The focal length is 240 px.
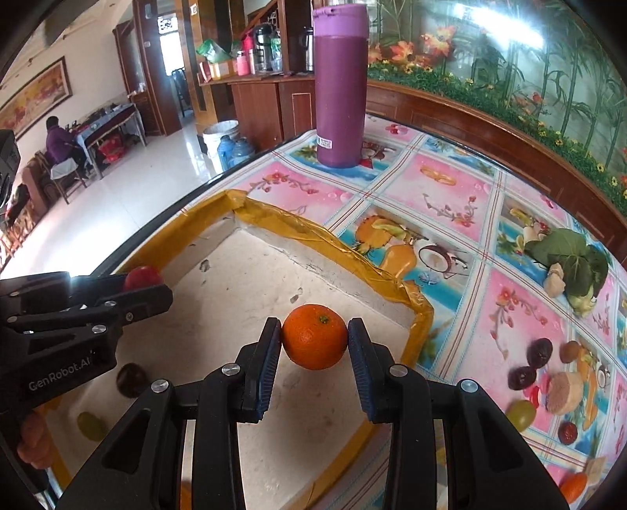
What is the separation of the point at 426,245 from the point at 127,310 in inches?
9.26

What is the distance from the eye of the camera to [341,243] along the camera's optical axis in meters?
0.156

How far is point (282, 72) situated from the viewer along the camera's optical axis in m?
1.062

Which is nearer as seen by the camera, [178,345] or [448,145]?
[178,345]

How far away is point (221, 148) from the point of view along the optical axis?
54.24 inches

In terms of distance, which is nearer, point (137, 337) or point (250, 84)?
point (137, 337)

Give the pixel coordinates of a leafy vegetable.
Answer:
(568, 263)

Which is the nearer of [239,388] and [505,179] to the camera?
[239,388]

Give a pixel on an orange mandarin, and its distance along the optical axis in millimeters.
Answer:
(314, 337), 104 millimeters

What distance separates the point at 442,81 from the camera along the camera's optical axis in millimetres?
707

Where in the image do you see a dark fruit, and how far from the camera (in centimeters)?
(131, 379), 11.8 centimeters

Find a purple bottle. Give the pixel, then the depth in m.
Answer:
(341, 86), 0.217 m

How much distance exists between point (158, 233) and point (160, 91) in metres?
3.652

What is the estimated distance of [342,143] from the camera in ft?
0.891

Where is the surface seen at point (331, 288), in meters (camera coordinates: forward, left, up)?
(0.178, -0.015, -0.019)

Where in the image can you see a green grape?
[89,426]

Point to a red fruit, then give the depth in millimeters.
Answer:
(142,277), 128 millimeters

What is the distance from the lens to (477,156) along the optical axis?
29.1cm

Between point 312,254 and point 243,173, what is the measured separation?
17.4 centimetres

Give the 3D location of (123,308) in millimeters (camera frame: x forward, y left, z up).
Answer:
(95, 98, -24)

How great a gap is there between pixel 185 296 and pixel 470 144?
1134 mm

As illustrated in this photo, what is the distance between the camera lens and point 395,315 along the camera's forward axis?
0.501 feet

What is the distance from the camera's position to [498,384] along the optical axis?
122 mm
